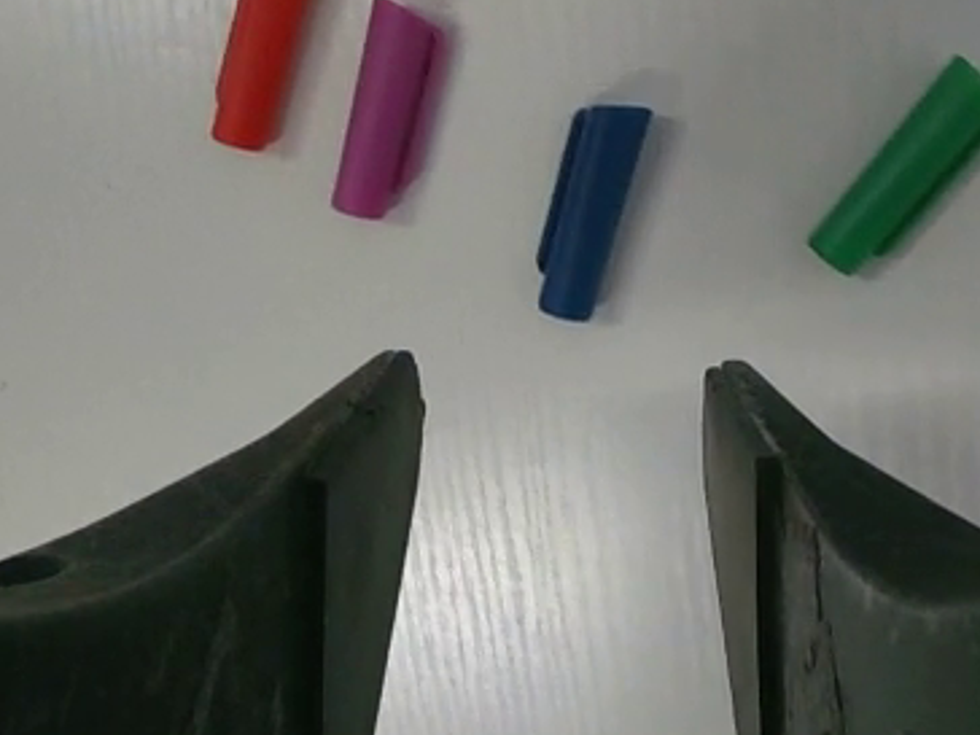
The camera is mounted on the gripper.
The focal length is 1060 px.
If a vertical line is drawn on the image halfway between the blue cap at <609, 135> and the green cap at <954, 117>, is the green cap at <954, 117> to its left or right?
Right.
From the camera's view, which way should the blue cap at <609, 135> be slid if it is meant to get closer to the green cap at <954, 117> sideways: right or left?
Right.
